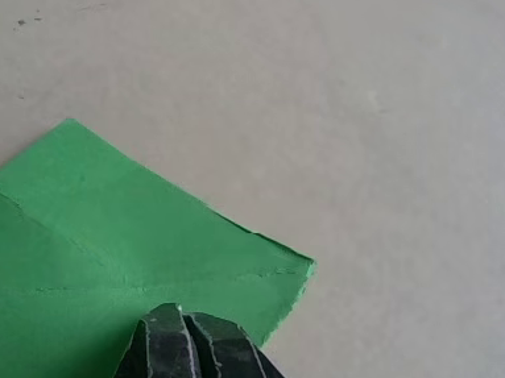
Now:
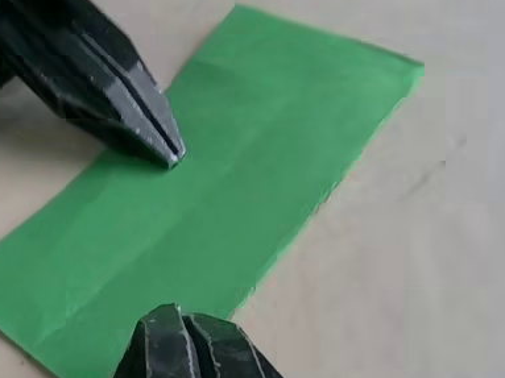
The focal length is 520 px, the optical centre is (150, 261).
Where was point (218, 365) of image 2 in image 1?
on the gripper
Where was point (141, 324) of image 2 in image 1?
on the gripper
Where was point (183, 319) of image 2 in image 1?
on the gripper
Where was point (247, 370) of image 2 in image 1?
on the gripper
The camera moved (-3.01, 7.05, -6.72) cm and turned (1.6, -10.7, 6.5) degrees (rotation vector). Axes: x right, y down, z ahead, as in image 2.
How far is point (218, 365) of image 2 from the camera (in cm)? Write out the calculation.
Match in image 1: it moves with the camera, so can't triangulate
Estimated depth ≈ 7.1 cm
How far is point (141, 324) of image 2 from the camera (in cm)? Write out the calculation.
Match in image 1: it moves with the camera, so can't triangulate
Estimated depth ≈ 8.3 cm
